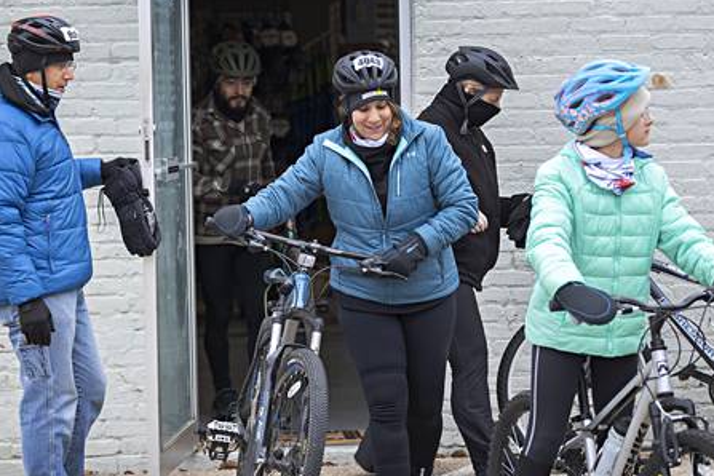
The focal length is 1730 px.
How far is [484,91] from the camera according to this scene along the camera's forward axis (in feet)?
23.7

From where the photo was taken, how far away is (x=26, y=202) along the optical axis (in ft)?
22.0

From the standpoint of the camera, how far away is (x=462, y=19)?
821 cm

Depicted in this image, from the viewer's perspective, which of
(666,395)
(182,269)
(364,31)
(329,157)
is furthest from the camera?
(364,31)

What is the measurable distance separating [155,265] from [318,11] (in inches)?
292

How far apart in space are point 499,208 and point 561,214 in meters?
2.32

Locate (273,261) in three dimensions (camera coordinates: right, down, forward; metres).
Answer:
(-0.50, 0.14, 10.42)

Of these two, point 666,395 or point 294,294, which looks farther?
point 294,294

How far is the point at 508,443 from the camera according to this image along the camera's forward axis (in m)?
5.67

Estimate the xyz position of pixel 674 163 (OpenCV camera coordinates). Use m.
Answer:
(1.53, -0.36, 8.29)

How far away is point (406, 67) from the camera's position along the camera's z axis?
27.3ft

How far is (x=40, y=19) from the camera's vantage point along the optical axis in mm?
6807

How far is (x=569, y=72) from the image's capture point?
8.26 meters

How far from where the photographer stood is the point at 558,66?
8255 mm

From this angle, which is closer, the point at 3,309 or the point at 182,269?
the point at 3,309

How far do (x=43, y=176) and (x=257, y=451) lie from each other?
1.43m

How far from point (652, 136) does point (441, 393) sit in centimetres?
230

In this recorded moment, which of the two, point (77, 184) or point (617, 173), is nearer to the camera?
point (617, 173)

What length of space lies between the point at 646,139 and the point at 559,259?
557 millimetres

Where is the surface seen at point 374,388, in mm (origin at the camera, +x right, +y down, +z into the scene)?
(65, 555, 6345)

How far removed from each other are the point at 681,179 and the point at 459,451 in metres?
1.70

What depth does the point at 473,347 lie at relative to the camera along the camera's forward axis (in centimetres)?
731

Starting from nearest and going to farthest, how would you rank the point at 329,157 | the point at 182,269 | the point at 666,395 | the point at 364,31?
the point at 666,395 < the point at 329,157 < the point at 182,269 < the point at 364,31
